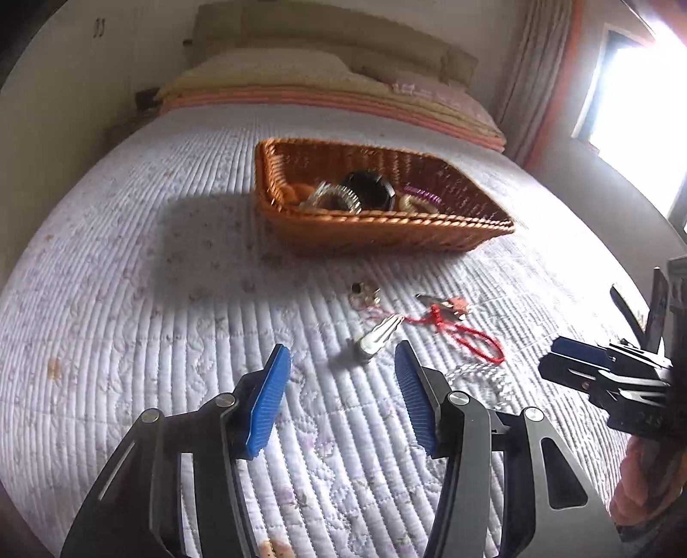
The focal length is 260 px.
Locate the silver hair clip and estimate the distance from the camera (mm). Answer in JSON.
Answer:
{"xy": [378, 337], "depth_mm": 193}

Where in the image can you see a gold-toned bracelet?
(333, 200)

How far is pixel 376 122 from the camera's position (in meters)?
0.838

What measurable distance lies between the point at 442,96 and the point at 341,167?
1135 millimetres

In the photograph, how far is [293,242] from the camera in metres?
0.224

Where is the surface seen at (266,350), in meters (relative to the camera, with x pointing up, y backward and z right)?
(-0.045, -0.172, -0.052)

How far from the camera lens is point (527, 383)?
190mm

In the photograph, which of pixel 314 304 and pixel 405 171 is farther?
pixel 405 171

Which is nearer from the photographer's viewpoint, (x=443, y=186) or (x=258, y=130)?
(x=443, y=186)

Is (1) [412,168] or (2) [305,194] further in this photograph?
(1) [412,168]

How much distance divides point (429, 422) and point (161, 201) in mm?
351

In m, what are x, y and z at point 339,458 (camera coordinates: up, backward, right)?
(-0.104, -0.133, -0.002)

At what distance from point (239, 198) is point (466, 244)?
0.277m

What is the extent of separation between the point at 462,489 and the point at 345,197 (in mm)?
235

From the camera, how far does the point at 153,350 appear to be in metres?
0.148

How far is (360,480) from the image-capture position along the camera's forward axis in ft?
0.409

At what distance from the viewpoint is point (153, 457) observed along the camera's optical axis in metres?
0.041

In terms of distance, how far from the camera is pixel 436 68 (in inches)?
50.59

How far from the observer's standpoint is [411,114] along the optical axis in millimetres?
999
